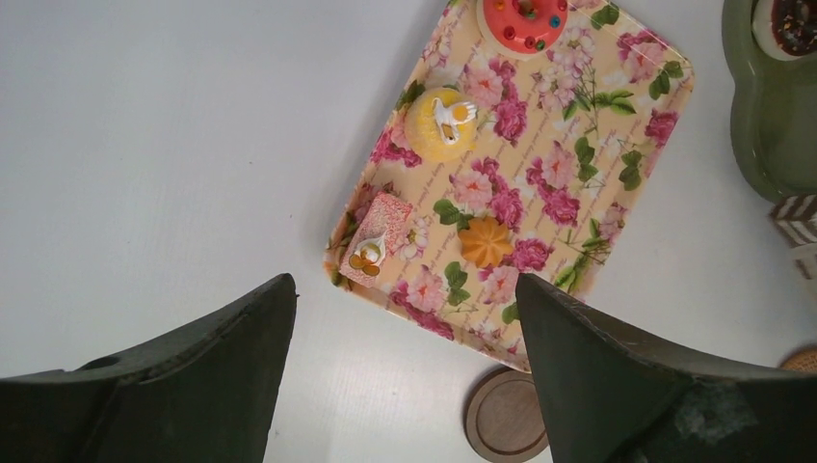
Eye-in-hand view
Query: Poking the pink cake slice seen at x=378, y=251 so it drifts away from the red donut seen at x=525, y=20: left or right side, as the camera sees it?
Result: right
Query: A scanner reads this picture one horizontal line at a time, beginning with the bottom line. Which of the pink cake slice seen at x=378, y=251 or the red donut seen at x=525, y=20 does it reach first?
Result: the pink cake slice
